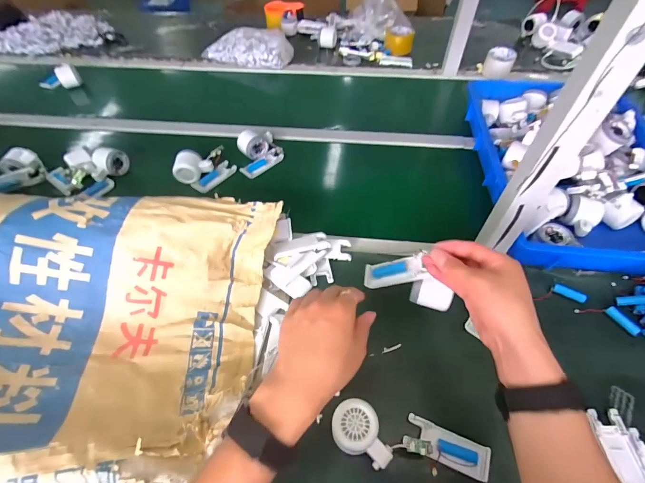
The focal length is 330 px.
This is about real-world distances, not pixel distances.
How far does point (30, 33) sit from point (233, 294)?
1517 mm

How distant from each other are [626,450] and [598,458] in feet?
0.78

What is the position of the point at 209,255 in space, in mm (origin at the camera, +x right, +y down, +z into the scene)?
(-177, 21, 517)

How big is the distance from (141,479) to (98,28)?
66.30 inches

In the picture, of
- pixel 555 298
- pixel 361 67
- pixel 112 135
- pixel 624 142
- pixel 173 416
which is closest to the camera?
pixel 173 416

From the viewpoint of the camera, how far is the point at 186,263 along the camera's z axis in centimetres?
50.7

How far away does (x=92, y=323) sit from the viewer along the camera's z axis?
488 millimetres

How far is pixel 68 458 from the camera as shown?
0.36 m

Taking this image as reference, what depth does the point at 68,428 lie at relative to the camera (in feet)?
1.27

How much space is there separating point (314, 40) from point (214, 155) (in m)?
0.80

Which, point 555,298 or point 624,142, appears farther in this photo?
point 624,142

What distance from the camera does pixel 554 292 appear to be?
574 mm

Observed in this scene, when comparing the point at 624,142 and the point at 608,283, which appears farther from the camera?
the point at 624,142

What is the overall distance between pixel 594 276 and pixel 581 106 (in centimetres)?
36.7

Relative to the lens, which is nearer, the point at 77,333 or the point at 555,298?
the point at 77,333

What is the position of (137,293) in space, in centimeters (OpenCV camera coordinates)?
(-27.6, 7.8, 49.5)

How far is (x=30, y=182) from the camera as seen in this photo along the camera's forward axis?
0.79 metres

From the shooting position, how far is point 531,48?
1207 mm

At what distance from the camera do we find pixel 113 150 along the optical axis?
0.78 meters

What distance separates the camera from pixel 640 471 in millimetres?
419

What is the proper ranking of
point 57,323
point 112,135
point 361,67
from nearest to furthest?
point 57,323
point 112,135
point 361,67

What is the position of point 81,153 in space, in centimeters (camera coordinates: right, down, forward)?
(-56.5, -20.7, 77.5)

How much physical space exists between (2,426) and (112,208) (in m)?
0.29
